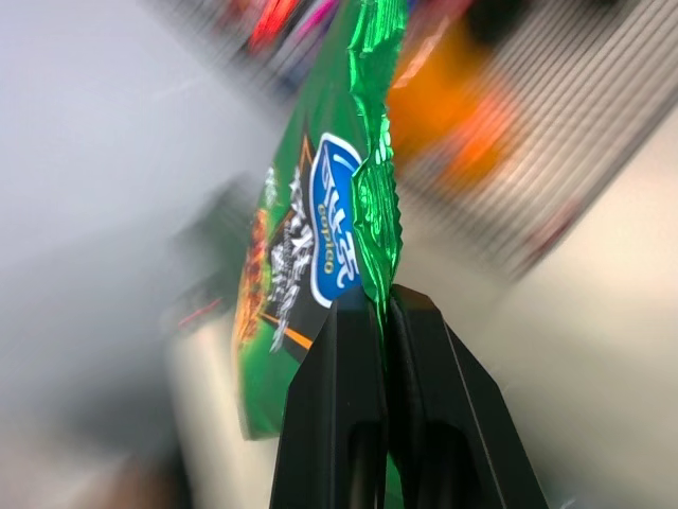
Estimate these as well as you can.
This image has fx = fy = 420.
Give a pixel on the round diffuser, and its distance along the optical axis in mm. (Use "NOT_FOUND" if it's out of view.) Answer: NOT_FOUND
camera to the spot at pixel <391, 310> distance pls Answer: 84 millimetres.
